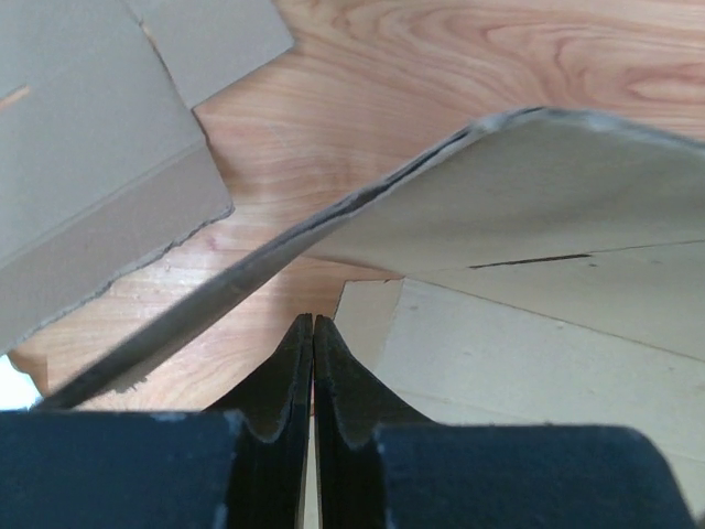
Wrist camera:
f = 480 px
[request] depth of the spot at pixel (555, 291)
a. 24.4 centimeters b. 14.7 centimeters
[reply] a.
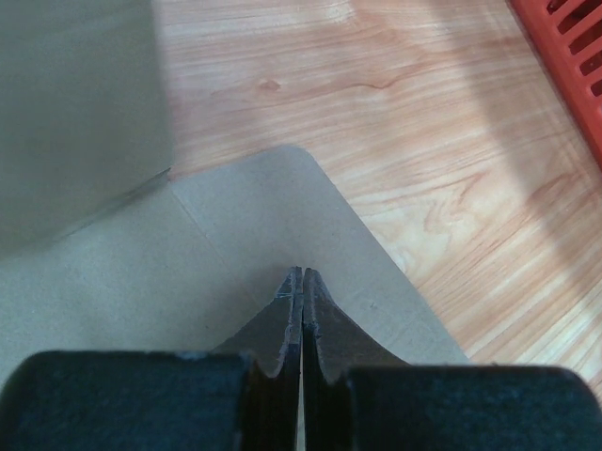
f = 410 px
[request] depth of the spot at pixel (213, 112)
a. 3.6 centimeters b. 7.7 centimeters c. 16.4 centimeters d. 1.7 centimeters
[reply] c.
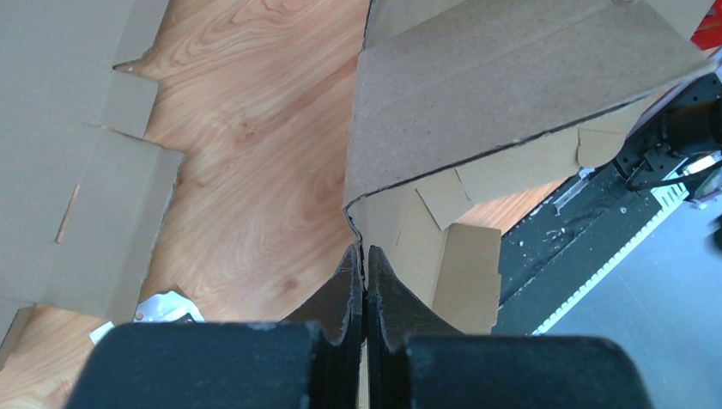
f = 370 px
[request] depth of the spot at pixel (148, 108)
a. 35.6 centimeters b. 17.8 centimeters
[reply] a.
